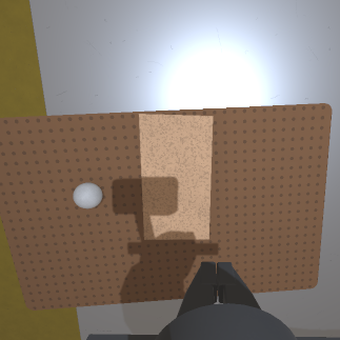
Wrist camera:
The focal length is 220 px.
Comparing how far the surface at (x=283, y=210) and the box seen at (x=176, y=176) are from the camera, the nearer is the box seen at (x=176, y=176).
Comparing how far the surface at (x=53, y=286) and the surface at (x=292, y=215) are from the camera, the nearer is the surface at (x=292, y=215).
The z-distance from the camera to the ball seen at (x=87, y=195) is 36.2 cm.
The scene depth at the surface at (x=214, y=99) is 35.3 cm.
The vector from the box seen at (x=176, y=176) to the ball seen at (x=87, y=195) has a length of 14.4 cm.
